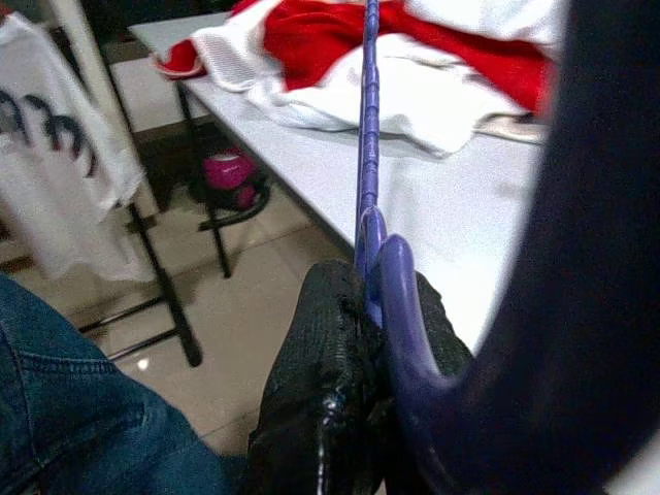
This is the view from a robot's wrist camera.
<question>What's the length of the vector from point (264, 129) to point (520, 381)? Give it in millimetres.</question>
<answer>400</answer>
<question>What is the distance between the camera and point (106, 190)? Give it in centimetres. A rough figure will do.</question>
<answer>75</answer>
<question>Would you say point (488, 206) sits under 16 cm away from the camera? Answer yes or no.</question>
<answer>No</answer>
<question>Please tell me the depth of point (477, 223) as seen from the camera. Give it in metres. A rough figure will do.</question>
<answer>0.29</answer>
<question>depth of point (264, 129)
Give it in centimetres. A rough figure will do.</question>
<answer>43</answer>
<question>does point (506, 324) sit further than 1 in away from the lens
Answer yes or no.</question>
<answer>Yes</answer>
